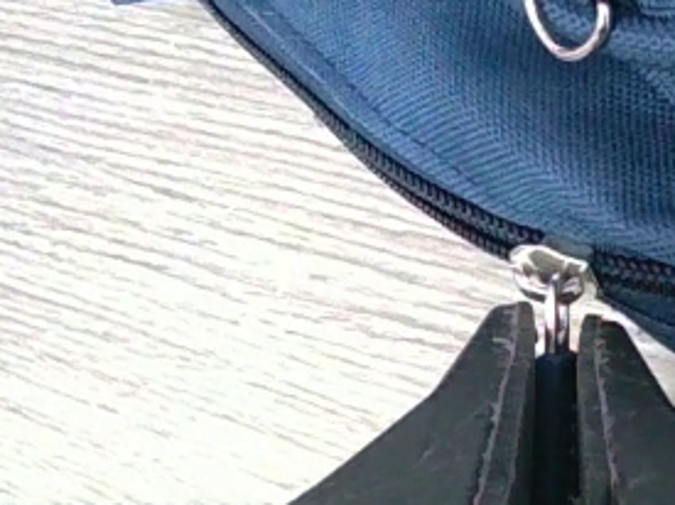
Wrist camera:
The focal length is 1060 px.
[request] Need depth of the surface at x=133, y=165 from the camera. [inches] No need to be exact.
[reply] Close to 11 inches.
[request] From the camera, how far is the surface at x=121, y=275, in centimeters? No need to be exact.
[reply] 28 centimeters from the camera.
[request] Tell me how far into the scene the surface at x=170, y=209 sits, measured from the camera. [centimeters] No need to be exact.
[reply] Its depth is about 27 centimeters.
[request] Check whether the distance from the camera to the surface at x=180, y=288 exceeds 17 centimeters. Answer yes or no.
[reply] Yes.
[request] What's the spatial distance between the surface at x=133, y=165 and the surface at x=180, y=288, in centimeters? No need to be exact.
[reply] 3 centimeters
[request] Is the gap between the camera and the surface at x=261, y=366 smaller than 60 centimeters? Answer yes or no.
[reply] Yes.
